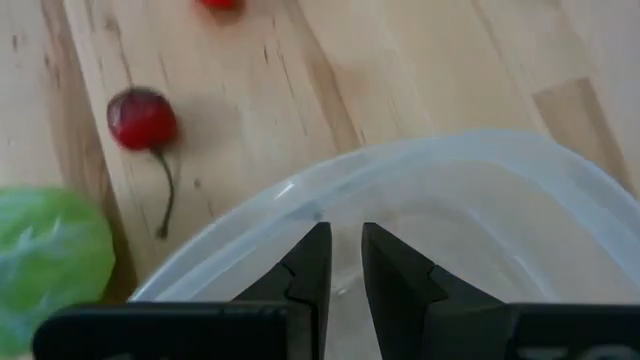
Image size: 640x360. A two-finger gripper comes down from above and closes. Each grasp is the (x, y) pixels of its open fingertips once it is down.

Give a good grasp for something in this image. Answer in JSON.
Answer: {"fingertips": [[74, 154], [209, 89]]}

